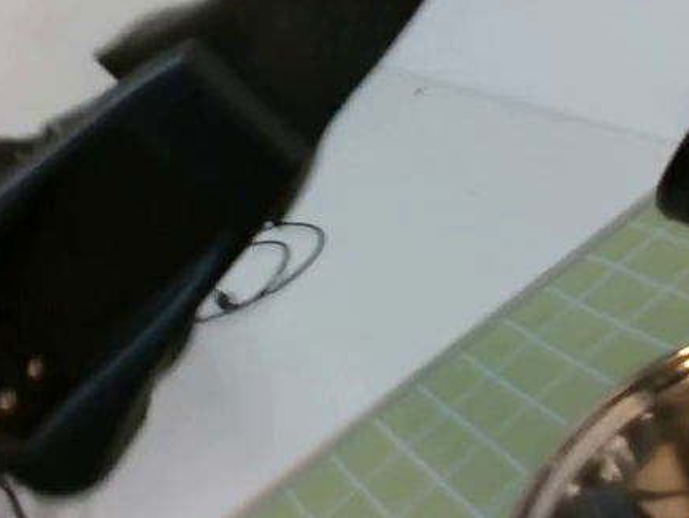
Q1. What is the distance between the camera and the spot at pixel (280, 359)?
A1. Somewhere near 81 cm.

Q2. What is the distance between the camera and the spot at pixel (73, 375)?
A2. Somewhere near 15 cm.

Q3. What is the distance between the camera and the spot at pixel (377, 485)?
A3. Somewhere near 65 cm.

Q4. What is the distance between the camera and the spot at pixel (334, 475)?
A4. Somewhere near 68 cm.

Q5. What is the distance between the camera and the spot at pixel (429, 127)?
A5. Somewhere near 105 cm.

Q6. What is the distance between the camera and the spot at pixel (477, 146)?
A6. Somewhere near 96 cm.

